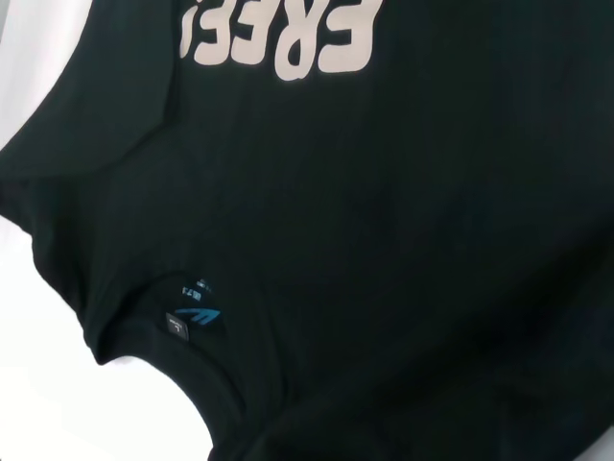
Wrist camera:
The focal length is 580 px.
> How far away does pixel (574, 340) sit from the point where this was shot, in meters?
approx. 0.193 m
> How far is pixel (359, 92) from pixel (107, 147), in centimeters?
approx. 23.9 cm
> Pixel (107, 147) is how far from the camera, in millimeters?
approx. 436 mm
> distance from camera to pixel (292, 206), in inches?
approx. 11.5 in
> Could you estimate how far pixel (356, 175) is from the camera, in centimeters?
approx. 26.6 cm
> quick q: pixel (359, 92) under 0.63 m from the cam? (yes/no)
yes
